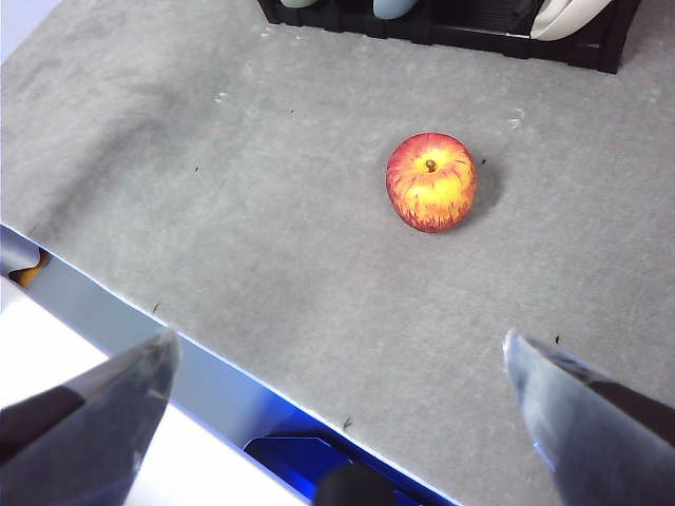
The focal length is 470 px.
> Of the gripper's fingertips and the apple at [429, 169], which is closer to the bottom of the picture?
the gripper's fingertips
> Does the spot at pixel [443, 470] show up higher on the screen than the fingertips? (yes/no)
no
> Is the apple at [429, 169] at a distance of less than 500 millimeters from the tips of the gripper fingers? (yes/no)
yes
